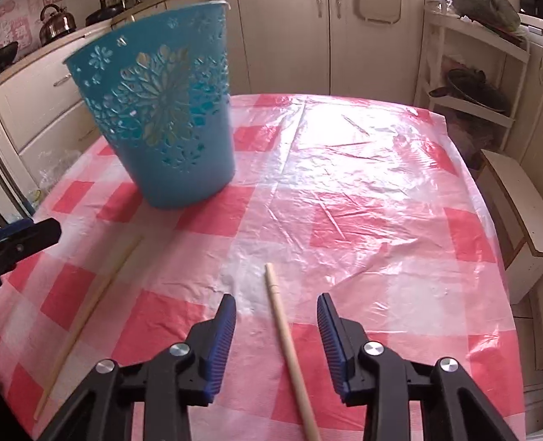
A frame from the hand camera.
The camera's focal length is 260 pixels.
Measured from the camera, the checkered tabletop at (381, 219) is seven inches away.
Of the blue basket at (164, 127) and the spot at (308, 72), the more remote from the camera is the spot at (308, 72).
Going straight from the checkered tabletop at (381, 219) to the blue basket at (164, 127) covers seven inches.
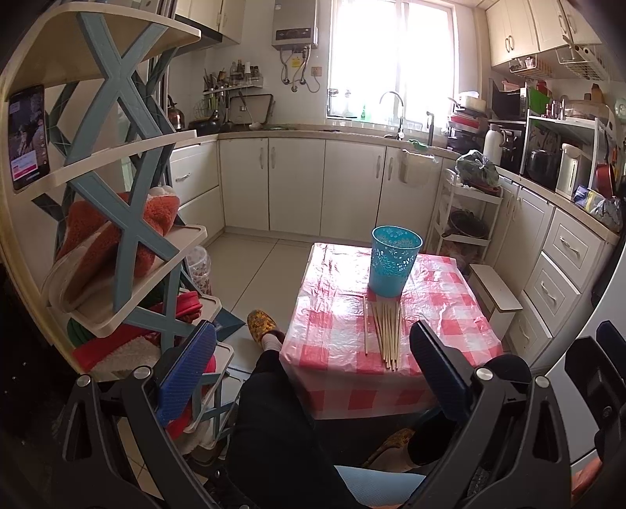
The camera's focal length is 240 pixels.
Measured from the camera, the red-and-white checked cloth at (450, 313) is twenty-two inches away.
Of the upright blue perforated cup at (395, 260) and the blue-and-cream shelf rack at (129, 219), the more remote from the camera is the upright blue perforated cup.
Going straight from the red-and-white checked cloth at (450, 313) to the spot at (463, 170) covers thirty-seven inches.
